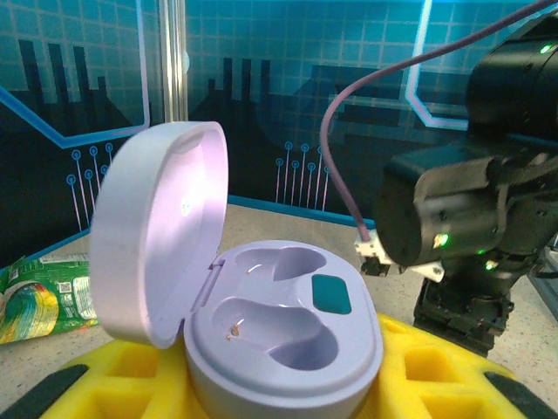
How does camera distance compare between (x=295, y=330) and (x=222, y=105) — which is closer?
(x=295, y=330)

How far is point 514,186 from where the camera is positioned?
0.207m

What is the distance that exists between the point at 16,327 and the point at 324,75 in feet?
2.030

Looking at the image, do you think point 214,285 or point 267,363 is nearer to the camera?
point 267,363

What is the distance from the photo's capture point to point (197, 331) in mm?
63

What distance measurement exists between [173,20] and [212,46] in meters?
0.093

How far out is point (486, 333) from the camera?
0.270m

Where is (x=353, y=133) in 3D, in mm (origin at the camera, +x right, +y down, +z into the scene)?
(152, -154, 689)

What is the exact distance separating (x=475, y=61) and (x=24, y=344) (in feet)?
2.491

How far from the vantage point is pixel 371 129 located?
676 mm

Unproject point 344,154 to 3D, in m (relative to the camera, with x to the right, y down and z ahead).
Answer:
(0.137, -0.114, 0.709)

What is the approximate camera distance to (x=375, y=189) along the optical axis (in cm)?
71.4

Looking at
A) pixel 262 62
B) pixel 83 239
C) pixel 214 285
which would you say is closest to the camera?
pixel 214 285

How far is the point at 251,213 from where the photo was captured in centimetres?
70.5

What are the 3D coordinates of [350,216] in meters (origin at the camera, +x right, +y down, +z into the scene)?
(0.157, 0.016, 0.749)

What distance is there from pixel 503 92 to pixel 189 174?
8.15 inches

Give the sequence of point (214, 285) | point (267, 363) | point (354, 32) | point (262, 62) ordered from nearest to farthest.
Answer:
1. point (267, 363)
2. point (214, 285)
3. point (354, 32)
4. point (262, 62)

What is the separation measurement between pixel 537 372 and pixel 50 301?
0.521 m

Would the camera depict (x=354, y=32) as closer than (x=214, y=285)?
No

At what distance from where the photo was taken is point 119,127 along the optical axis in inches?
25.80

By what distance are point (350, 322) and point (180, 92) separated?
2.589ft

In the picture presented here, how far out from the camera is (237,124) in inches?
30.07

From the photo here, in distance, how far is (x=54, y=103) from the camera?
1.714 feet
